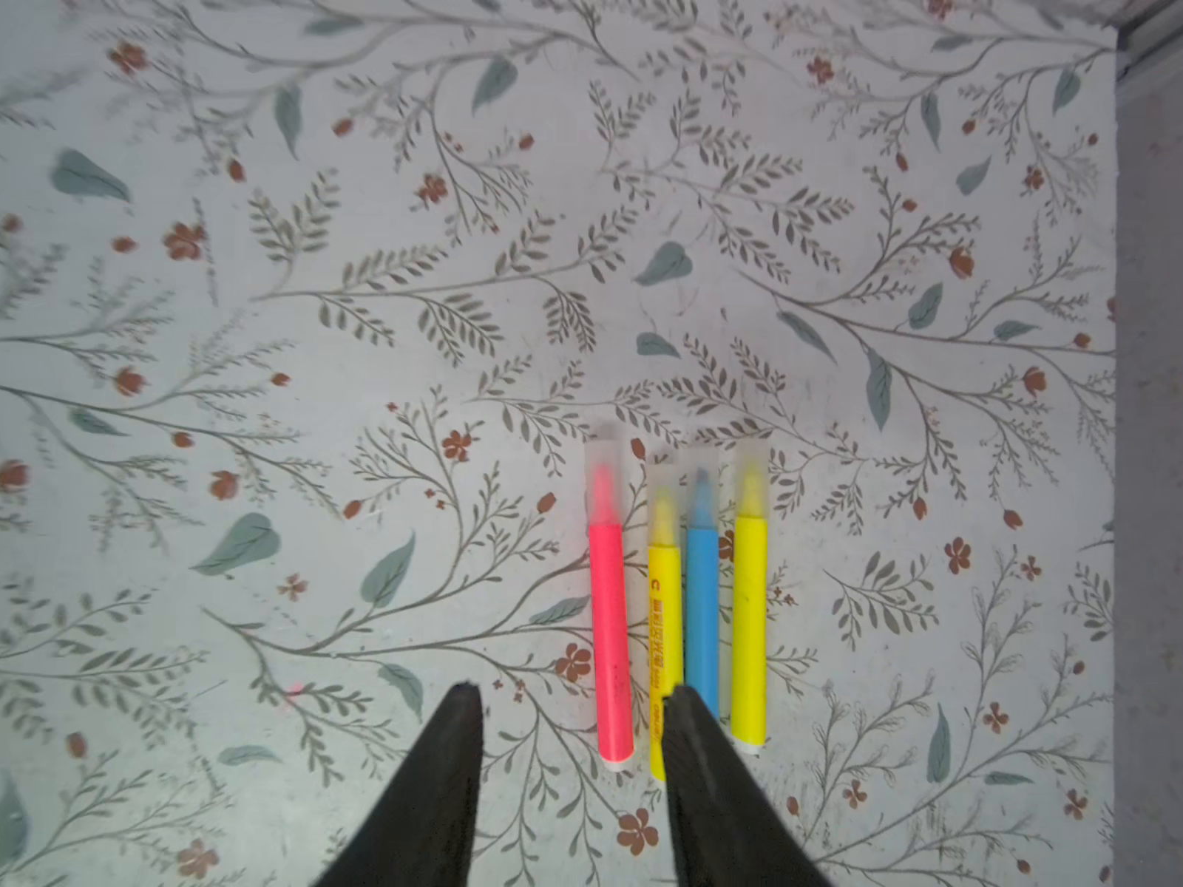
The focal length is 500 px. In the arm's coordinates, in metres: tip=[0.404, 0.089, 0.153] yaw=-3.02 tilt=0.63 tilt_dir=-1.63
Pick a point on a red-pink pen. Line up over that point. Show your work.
Red-pink pen: pixel (600, 454)
Going straight down, the gripper lands at: (531, 596)
Offset right in the image ≈ 0.032 m
Offset up in the image ≈ 0.061 m
Image right, in the arm's axes = (cos(yaw), sin(yaw)) = (cos(-3.02), sin(-3.02)) = (-0.993, -0.121)
Image up, in the arm's axes = (-sin(yaw), cos(yaw)) = (0.121, -0.993)
Move = offset right × image right + offset up × image up = 0.032 × (-0.993, -0.121) + 0.061 × (0.121, -0.993) = (-0.024, -0.064) m
New position = tip + move = (0.404, 0.089) + (-0.024, -0.064) = (0.380, 0.025) m
Distance to move = √((-0.024)² + (-0.064)²) = 0.068 m
Already lined up (within 0.02 m)? 0.068 ≥ 0.02, so no
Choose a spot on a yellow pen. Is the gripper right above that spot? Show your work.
Yellow pen: pixel (748, 607)
Going straight down, the gripper lands at: (531, 596)
Offset right in the image ≈ 0.099 m
Offset up in the image ≈ -0.006 m
Image right, in the arm's axes = (cos(yaw), sin(yaw)) = (cos(-3.02), sin(-3.02)) = (-0.993, -0.121)
Image up, in the arm's axes = (-sin(yaw), cos(yaw)) = (0.121, -0.993)
Move = offset right × image right + offset up × image up = 0.099 × (-0.993, -0.121) + (-0.006) × (0.121, -0.993) = (-0.099, -0.006) m
New position = tip + move = (0.404, 0.089) + (-0.099, -0.006) = (0.305, 0.083) m
Distance to move = √((-0.099)² + (-0.006)²) = 0.099 m
Lined up (within 0.02 m)? 0.099 ≥ 0.02, so no
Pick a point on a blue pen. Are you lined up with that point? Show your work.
Blue pen: pixel (704, 469)
Going straight down, the gripper lands at: (531, 596)
Offset right in the image ≈ 0.080 m
Offset up in the image ≈ 0.054 m
Image right, in the arm's axes = (cos(yaw), sin(yaw)) = (cos(-3.02), sin(-3.02)) = (-0.993, -0.121)
Image up, in the arm's axes = (-sin(yaw), cos(yaw)) = (0.121, -0.993)
Move = offset right × image right + offset up × image up = 0.080 × (-0.993, -0.121) + 0.054 × (0.121, -0.993) = (-0.073, -0.063) m
New position = tip + move = (0.404, 0.089) + (-0.073, -0.063) = (0.331, 0.026) m
Distance to move = √((-0.073)² + (-0.063)²) = 0.096 m
Lined up (within 0.02 m)? 0.096 ≥ 0.02, so no
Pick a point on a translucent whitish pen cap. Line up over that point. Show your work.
Translucent whitish pen cap: pixel (753, 451)
Going straight down, the gripper lands at: (531, 596)
Offset right in the image ≈ 0.105 m
Offset up in the image ≈ 0.062 m
Image right, in the arm's axes = (cos(yaw), sin(yaw)) = (cos(-3.02), sin(-3.02)) = (-0.993, -0.121)
Image up, in the arm's axes = (-sin(yaw), cos(yaw)) = (0.121, -0.993)
Move = offset right × image right + offset up × image up = 0.105 × (-0.993, -0.121) + 0.062 × (0.121, -0.993) = (-0.097, -0.074) m
New position = tip + move = (0.404, 0.089) + (-0.097, -0.074) = (0.307, 0.015) m
Distance to move = √((-0.097)² + (-0.074)²) = 0.122 m
Already lined up (within 0.02 m)? 0.122 ≥ 0.02, so no
